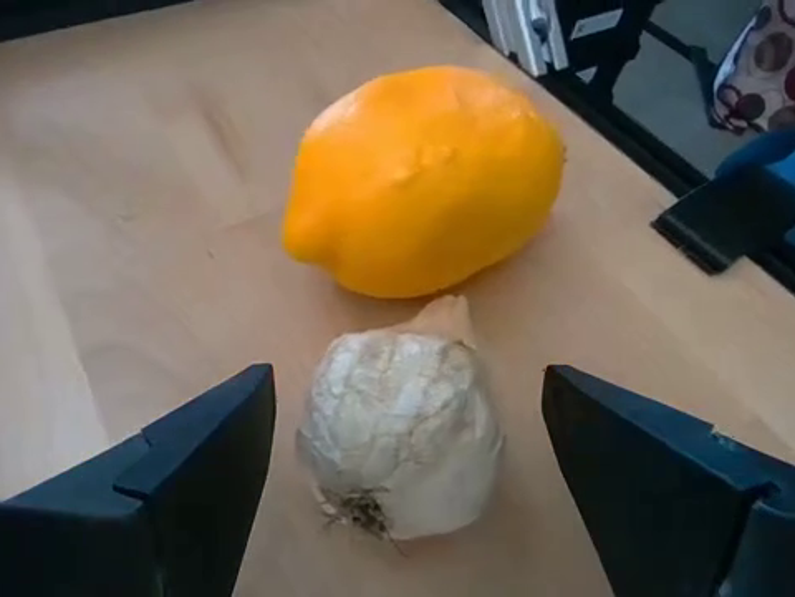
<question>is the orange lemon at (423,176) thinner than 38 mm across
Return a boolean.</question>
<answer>False</answer>
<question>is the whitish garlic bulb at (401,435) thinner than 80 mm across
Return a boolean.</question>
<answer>True</answer>
